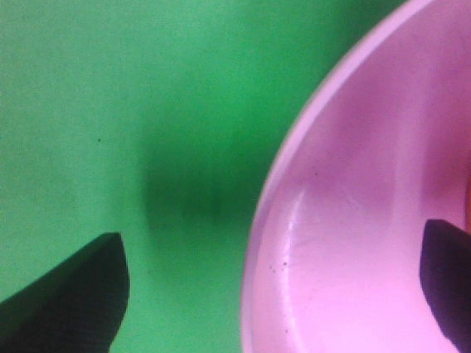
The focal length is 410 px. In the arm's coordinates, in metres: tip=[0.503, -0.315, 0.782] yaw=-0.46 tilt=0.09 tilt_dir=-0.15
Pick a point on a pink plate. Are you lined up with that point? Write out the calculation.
Pink plate: at (366, 238)
Going straight down, the gripper lands at: (258, 212)
Offset right in the image ≈ 0.034 m
Offset up in the image ≈ -0.003 m
Image right, in the arm's axes = (cos(yaw), sin(yaw)) = (cos(-0.46), sin(-0.46)) = (0.896, -0.444)
Image up, in the arm's axes = (-sin(yaw), cos(yaw)) = (0.444, 0.896)
Move = offset right * image right + offset up * image up = 0.034 * (0.896, -0.444) + (-0.003) * (0.444, 0.896) = (0.029, -0.018) m
Goal = tip + move = (0.503, -0.315) + (0.029, -0.018) = (0.532, -0.333) m
Distance to move = sqrt(0.029^2 + (-0.018)^2) = 0.034 m
Lined up (within 0.02 m)? 0.034 >= 0.02, so no
